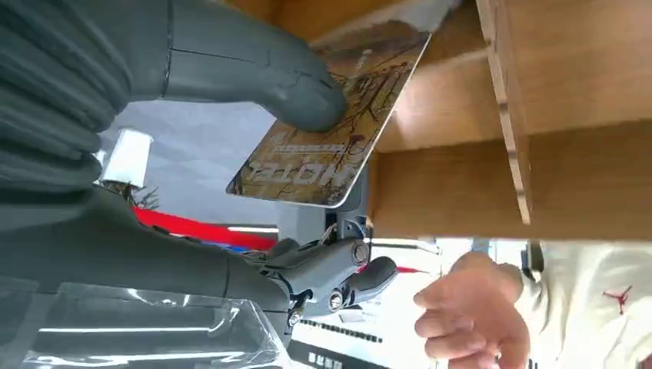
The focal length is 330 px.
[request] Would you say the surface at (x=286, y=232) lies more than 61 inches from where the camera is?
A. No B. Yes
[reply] A
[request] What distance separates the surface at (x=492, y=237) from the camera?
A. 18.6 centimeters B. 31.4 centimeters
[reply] A
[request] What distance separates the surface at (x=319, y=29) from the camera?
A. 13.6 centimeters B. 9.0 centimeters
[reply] A
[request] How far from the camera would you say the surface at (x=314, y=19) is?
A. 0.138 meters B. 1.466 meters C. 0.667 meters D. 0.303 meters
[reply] A
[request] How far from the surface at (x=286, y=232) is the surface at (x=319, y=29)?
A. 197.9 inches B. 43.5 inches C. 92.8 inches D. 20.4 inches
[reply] B
